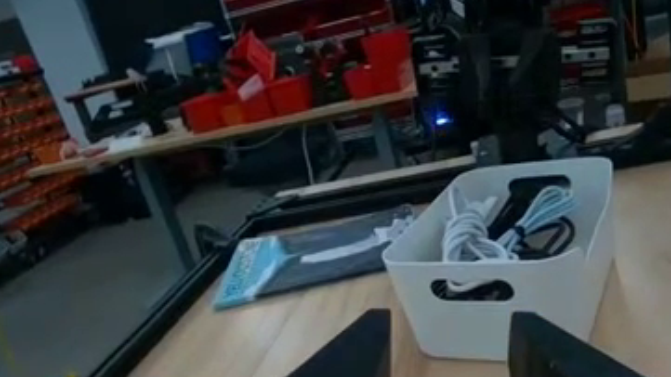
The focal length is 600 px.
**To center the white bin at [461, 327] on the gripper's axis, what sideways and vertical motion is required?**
Right: 2.7 cm and down: 14.1 cm.

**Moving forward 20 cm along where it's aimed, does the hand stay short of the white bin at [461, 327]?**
Yes.

